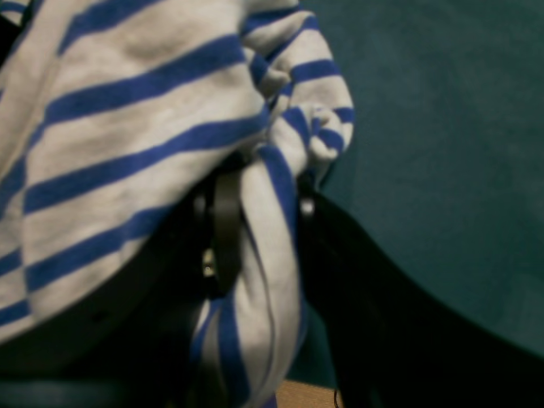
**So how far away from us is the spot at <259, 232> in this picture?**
8 cm.

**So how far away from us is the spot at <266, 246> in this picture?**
8 cm.

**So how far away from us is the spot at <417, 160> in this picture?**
12 cm.

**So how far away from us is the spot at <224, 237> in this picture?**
9 cm.

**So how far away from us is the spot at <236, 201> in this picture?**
9 cm.

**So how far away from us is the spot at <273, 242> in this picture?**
8 cm.

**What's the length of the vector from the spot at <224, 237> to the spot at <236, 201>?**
1 cm.

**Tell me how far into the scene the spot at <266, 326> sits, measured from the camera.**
8 cm.

